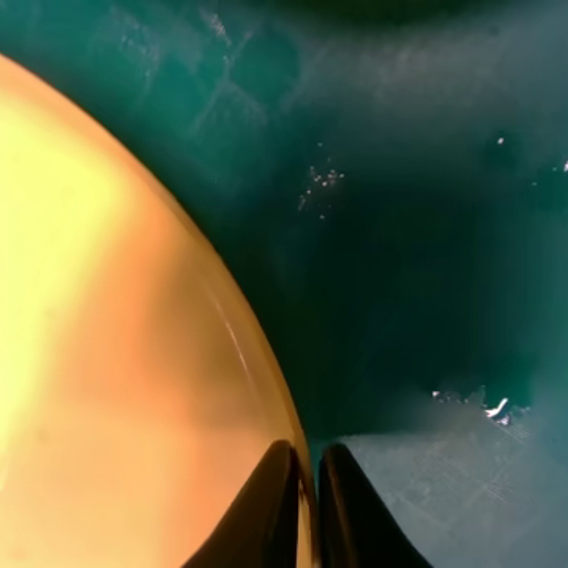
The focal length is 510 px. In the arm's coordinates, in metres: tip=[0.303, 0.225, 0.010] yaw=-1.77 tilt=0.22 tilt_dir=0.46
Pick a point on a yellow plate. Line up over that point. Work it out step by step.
Yellow plate: at (46, 384)
Spot straight below the gripper: (314, 432)
Offset right in the image ≈ -0.053 m
Offset up in the image ≈ 0.012 m
Image right, in the arm's axes = (cos(yaw), sin(yaw)) = (cos(-1.77), sin(-1.77)) = (-0.198, -0.980)
Image up, in the arm's axes = (-sin(yaw), cos(yaw)) = (0.980, -0.198)
Move = offset right · image right + offset up · image up = -0.053 · (-0.198, -0.980) + 0.012 · (0.980, -0.198) = (0.022, 0.050) m
New position = tip + move = (0.303, 0.225) + (0.022, 0.050) = (0.325, 0.275) m
Distance to move = √(0.022² + 0.050²) = 0.055 m
Already lined up (within 0.02 m)? 0.055 ≥ 0.02, so no
